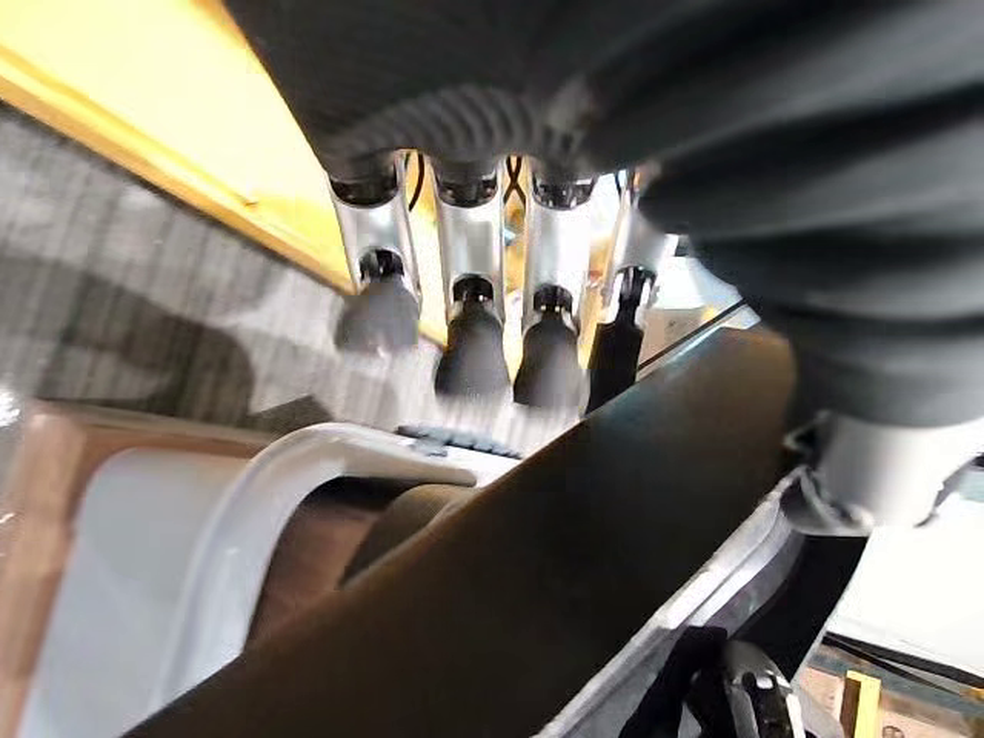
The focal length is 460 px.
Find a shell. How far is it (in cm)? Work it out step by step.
Location: (538, 600)
Endpoints: (443, 518), (568, 699)
Size in pixels = √((568 − 443)² + (699 − 518)²) = 220 px
Real size ≈ 4.1 cm
Distance from the camera = focal length × real size / size in pixels = 460 × 4.1 / 220 = 8.6 cm
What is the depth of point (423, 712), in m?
0.069
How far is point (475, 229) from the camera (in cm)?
13.1
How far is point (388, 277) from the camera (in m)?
0.131
